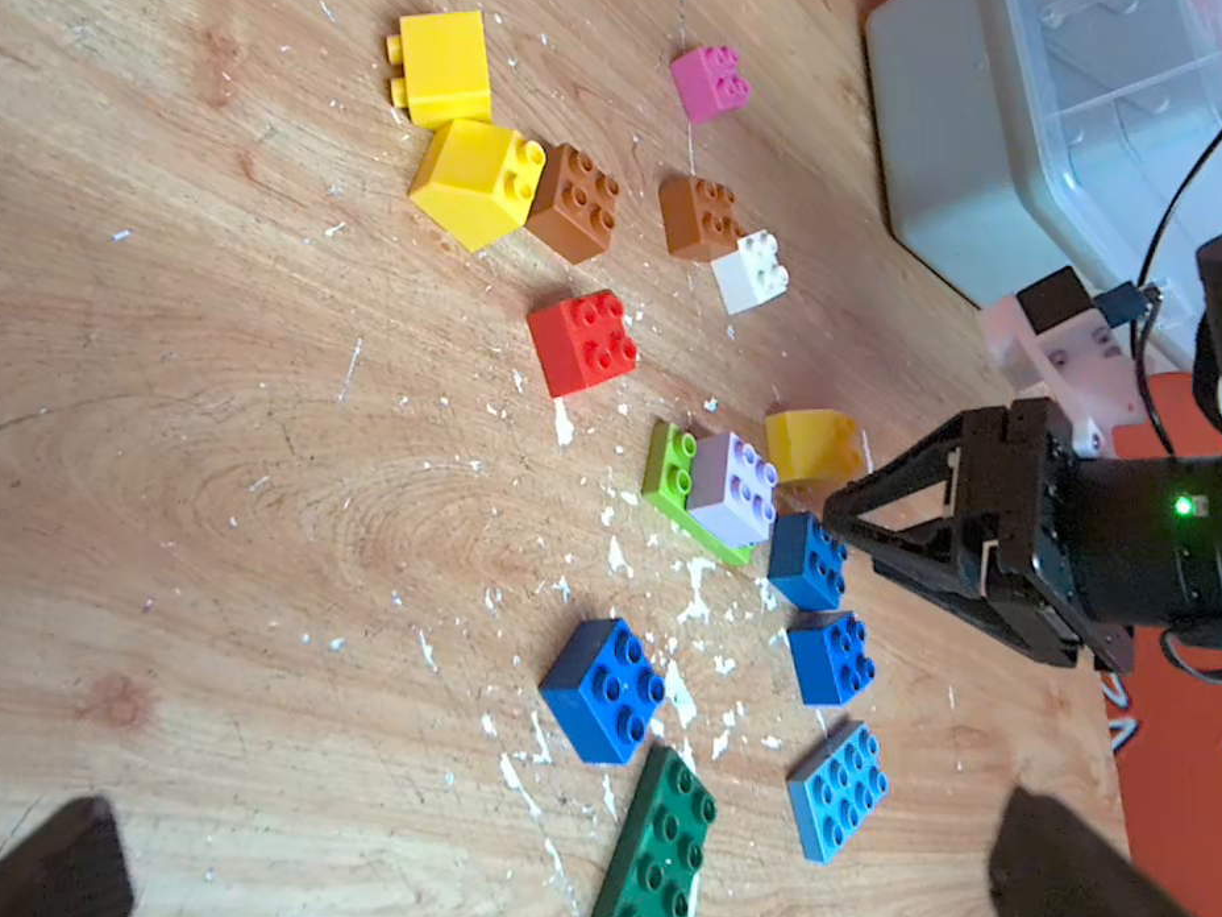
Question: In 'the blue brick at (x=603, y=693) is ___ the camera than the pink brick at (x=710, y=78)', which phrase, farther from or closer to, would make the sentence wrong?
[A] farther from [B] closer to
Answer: A

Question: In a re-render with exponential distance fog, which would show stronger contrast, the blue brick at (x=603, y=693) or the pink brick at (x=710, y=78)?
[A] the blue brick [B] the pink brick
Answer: A

